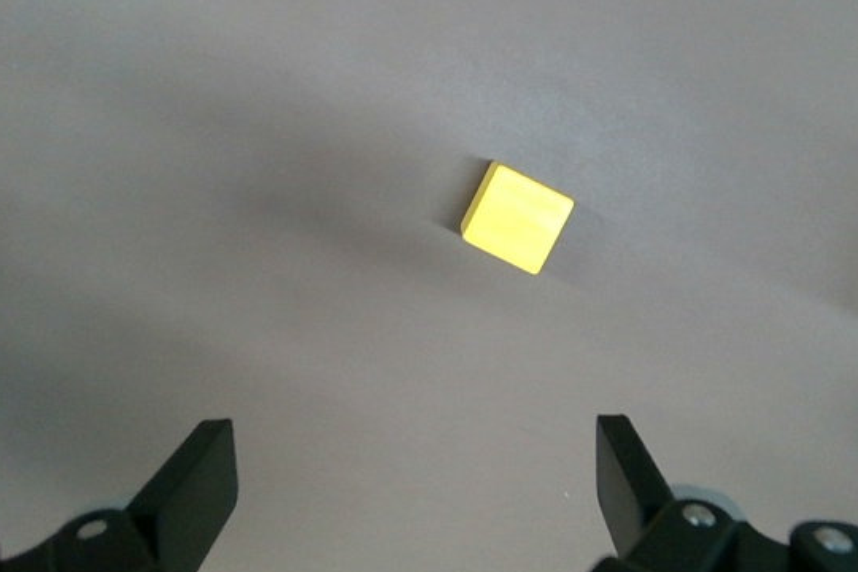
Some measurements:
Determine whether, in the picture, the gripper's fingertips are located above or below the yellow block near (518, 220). Below.
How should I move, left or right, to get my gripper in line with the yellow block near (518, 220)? Right.
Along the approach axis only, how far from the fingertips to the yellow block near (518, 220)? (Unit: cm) 19 cm.
